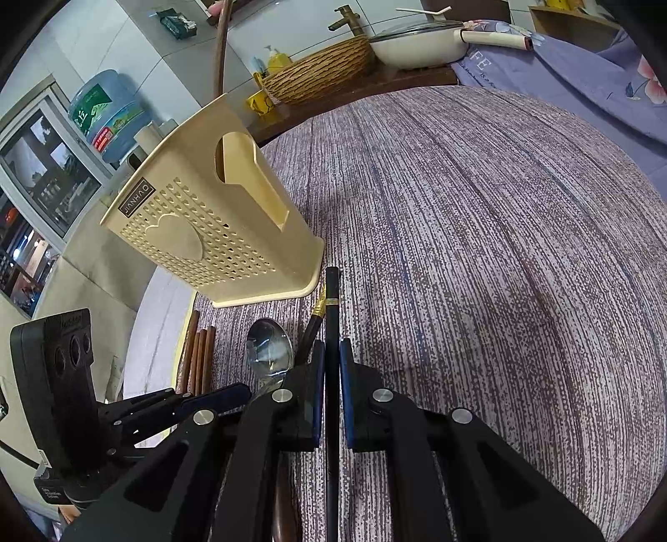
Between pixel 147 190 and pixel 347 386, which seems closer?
pixel 347 386

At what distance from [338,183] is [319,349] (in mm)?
220

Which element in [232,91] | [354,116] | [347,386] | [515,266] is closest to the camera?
[347,386]

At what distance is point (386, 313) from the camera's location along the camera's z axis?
0.538ft

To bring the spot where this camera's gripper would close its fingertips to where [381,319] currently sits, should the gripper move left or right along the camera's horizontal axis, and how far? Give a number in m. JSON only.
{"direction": "right", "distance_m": 0.030}

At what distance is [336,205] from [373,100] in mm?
326

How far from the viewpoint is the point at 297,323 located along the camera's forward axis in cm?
19.3

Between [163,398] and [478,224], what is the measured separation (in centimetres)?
27.2

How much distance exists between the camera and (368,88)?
51.0 cm

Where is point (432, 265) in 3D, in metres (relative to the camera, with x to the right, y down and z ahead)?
(0.068, -0.011, 0.167)

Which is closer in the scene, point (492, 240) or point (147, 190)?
point (147, 190)

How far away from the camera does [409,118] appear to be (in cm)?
30.8

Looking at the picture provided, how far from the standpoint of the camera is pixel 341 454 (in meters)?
0.124

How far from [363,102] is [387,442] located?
0.545 m

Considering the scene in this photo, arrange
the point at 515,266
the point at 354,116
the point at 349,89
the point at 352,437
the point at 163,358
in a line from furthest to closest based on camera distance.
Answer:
the point at 349,89 > the point at 354,116 > the point at 163,358 > the point at 515,266 > the point at 352,437

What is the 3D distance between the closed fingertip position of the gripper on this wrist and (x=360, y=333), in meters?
0.040

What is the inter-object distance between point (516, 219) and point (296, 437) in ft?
0.640

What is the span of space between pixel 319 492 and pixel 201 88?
43.47 inches

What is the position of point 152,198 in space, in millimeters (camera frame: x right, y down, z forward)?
(-112, -51, 124)

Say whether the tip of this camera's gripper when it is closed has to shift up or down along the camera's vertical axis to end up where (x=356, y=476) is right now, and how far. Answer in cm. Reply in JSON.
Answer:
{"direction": "down", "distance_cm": 7.3}

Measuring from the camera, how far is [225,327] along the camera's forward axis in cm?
23.0

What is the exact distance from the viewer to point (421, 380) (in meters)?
0.131

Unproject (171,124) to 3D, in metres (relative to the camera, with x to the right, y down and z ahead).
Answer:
(-0.633, -0.609, 0.710)

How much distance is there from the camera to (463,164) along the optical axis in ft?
0.684

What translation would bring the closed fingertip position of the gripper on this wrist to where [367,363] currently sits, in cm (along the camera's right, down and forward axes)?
(2.0, 1.4, 2.2)

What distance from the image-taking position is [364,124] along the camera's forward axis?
0.354m

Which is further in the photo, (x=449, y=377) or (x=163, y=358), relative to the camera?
(x=163, y=358)
